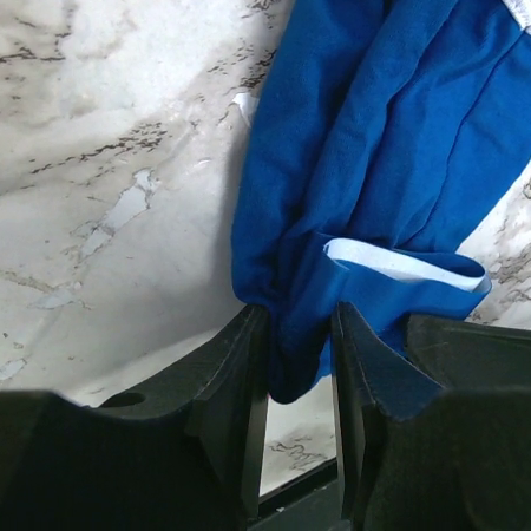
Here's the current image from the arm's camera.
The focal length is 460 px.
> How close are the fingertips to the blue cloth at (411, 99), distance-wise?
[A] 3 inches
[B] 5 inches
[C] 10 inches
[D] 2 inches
[A] 3 inches
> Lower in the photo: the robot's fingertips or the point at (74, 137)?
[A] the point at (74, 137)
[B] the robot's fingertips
[B] the robot's fingertips
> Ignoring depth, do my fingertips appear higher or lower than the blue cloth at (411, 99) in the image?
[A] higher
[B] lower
[B] lower
